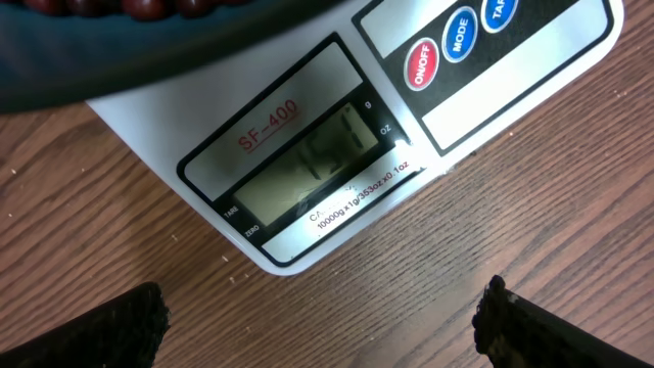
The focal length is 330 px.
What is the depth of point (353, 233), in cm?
12.7
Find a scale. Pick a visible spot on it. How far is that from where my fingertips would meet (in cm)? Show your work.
Where the fingertips would meet: pixel (325, 302), depth ≈ 9.5 cm
Scale: pixel (296, 136), depth ≈ 11.0 cm
Forward = object depth - fingertip depth = 11.0 - 9.5 = 1.5 cm
Right of the fingertips ≈ -1.0 cm
Down from the fingertips ≈ -5.0 cm
Straight-line distance = sqrt(forward^2 + right^2 + down^2) = sqrt(1.5^2 + (-1.0)^2 + (-5.0)^2) = 5.3 cm
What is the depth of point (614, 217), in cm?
14.5
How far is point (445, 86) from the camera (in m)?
0.109
